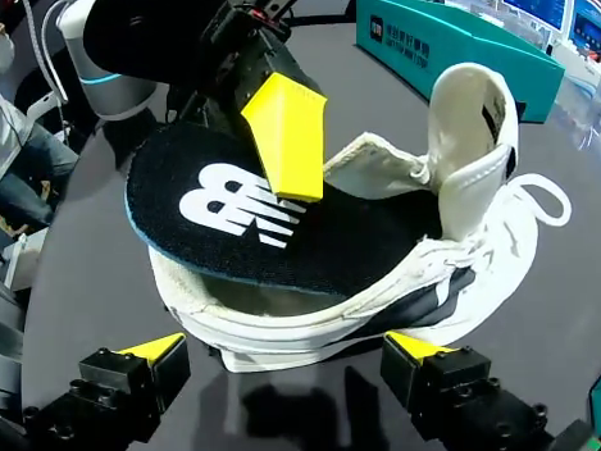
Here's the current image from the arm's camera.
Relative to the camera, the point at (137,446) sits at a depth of 13.1 cm.
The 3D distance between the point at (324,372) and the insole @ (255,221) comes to 13.9 cm.
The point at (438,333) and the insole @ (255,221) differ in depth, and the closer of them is the insole @ (255,221).
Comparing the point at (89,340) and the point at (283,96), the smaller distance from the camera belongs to the point at (283,96).
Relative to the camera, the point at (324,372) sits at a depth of 17.1 cm.
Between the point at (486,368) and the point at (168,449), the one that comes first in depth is the point at (486,368).
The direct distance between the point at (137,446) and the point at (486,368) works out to 23.7 cm.
